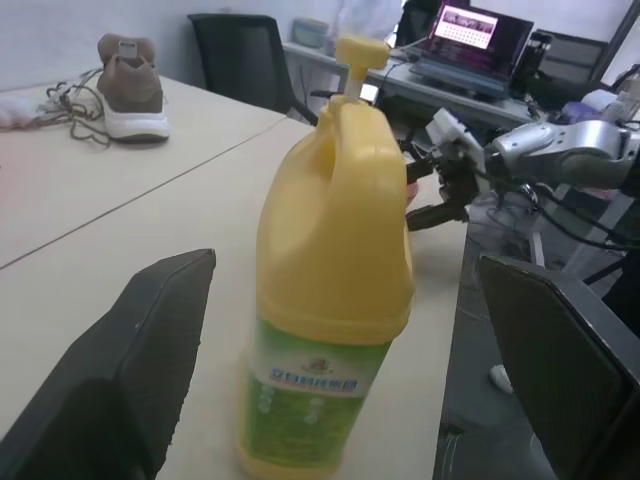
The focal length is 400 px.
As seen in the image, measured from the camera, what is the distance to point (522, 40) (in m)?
1.246

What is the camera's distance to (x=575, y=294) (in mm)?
72

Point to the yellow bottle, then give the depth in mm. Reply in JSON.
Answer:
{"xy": [335, 280], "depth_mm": 142}

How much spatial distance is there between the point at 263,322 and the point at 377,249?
0.058 m

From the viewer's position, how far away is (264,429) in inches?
7.71

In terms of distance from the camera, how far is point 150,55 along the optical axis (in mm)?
616

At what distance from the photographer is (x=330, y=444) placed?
202mm

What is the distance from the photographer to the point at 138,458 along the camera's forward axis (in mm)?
64

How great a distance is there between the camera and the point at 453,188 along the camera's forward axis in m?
0.446

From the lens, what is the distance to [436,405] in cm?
29.2

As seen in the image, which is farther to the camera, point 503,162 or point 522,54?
point 522,54

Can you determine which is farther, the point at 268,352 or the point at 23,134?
the point at 23,134

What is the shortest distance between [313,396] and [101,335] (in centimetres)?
12.9

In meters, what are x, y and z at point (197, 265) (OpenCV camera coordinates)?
(-0.028, 0.005, 0.088)

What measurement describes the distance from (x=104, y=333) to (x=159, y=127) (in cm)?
57.0

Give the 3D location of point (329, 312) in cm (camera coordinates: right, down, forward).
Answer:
(0.3, 2.6, 14.6)

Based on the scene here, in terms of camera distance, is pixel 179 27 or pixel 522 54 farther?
pixel 522 54

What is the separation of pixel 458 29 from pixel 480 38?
3.16 inches
